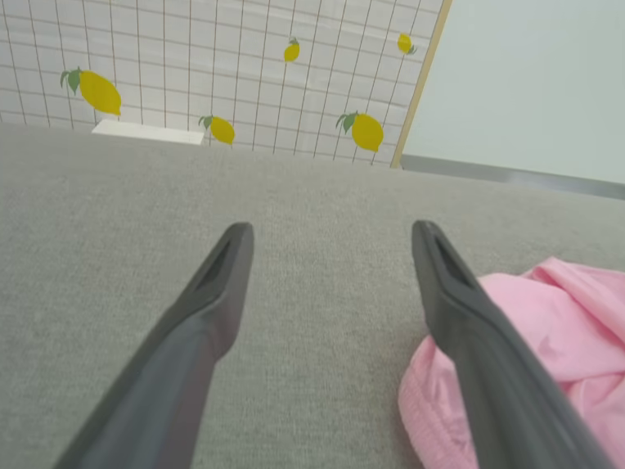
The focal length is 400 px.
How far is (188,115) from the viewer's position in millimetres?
865

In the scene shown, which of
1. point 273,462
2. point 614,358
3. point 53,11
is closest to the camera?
point 273,462

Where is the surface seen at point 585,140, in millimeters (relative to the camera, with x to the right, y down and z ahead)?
(810, -280, 1136)

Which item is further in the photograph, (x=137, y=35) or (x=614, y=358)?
(x=137, y=35)

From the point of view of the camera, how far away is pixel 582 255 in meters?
0.355

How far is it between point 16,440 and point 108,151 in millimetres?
257

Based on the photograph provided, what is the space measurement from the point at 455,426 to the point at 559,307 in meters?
0.120

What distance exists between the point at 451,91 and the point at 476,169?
286 mm

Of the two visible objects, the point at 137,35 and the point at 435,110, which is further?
the point at 435,110

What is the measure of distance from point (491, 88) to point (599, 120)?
371mm

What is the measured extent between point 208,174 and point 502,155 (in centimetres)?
104.6

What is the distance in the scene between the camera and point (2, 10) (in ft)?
2.310

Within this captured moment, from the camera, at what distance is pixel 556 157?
45.94 inches

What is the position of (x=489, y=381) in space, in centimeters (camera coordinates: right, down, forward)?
(2.9, 2.4, 6.7)

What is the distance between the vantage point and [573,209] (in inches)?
17.43

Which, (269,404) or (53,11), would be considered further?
(53,11)

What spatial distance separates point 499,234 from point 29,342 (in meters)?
0.352

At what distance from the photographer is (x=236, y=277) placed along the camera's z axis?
90mm

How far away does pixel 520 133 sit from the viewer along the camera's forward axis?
3.626 feet

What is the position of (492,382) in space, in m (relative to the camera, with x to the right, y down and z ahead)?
(0.030, 0.024, 0.066)

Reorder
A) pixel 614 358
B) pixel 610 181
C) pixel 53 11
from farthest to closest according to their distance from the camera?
pixel 610 181
pixel 53 11
pixel 614 358

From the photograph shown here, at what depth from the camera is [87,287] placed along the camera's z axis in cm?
22.7

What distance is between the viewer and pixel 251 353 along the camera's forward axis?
214 millimetres
